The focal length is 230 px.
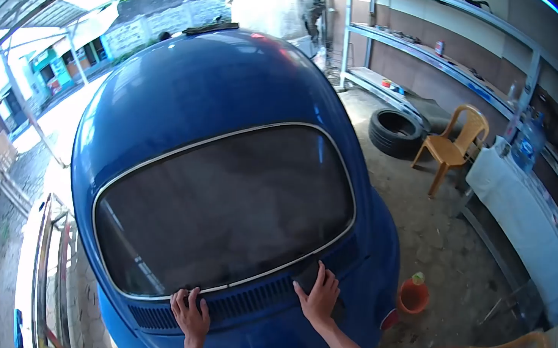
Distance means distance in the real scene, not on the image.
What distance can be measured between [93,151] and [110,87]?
56.3 cm

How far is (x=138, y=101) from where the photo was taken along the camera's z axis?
40.64 inches

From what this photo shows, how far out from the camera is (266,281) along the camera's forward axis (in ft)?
1.81

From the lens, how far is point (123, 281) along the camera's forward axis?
701 mm

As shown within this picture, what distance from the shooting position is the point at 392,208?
1.79 meters

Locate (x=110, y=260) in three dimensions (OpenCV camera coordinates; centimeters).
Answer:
(-65.0, 31.8, 68.0)

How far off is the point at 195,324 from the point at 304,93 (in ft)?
3.13

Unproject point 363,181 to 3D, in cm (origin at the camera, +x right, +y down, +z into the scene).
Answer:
(30.5, 2.1, 80.7)

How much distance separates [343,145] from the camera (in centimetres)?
79.8

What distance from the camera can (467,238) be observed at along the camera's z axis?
1.47 metres

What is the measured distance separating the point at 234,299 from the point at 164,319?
227mm

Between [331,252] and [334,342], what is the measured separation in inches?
10.19

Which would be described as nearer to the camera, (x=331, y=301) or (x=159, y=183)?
(x=331, y=301)

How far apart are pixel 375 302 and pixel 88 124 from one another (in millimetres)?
1451

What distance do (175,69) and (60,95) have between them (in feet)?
25.16

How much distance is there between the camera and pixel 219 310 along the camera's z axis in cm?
51.9

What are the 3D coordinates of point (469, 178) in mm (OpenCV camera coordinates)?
(1653, -25, 1513)

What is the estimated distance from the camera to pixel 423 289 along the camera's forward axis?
1.27 metres

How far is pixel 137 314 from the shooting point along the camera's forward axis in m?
0.53
